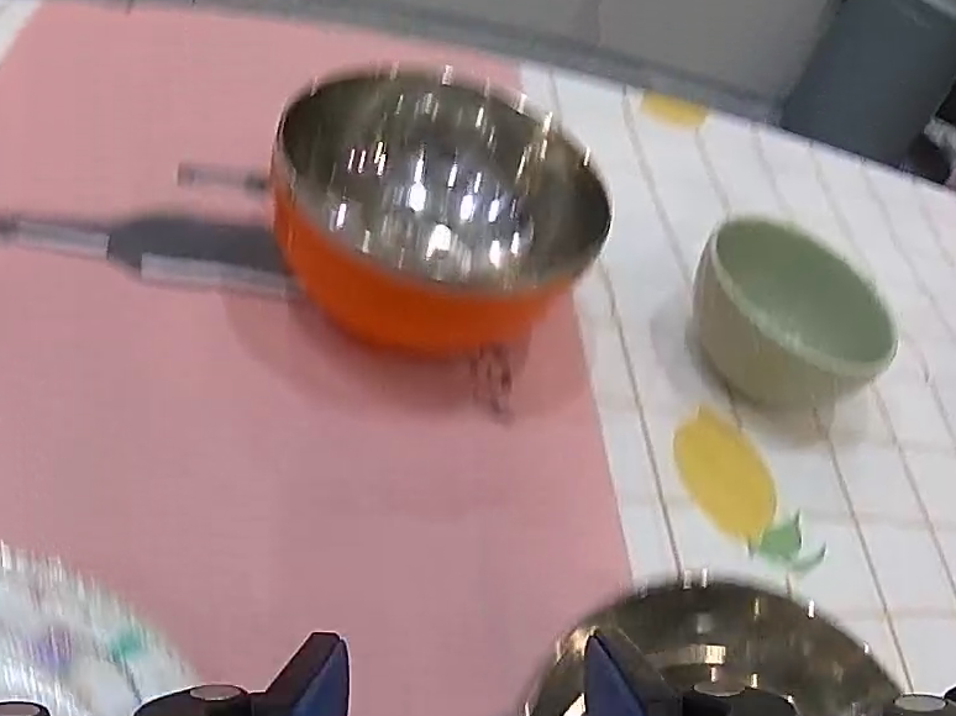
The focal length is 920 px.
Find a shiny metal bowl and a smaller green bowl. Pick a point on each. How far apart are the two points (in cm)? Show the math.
Shiny metal bowl: at (430, 174), depth ≈ 34.9 cm
Smaller green bowl: at (779, 341), depth ≈ 33.8 cm
Gap in the image plane ≈ 14.9 cm
Depth gap = 34.9 − 33.8 = 1.1 cm
Straight-line distance = √(gap in the image plane² + depth gap²) = √(14.9² + 1.1²) = 14.9 cm
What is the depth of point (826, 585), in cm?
33.4
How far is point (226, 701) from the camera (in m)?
0.099
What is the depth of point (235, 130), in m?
0.402
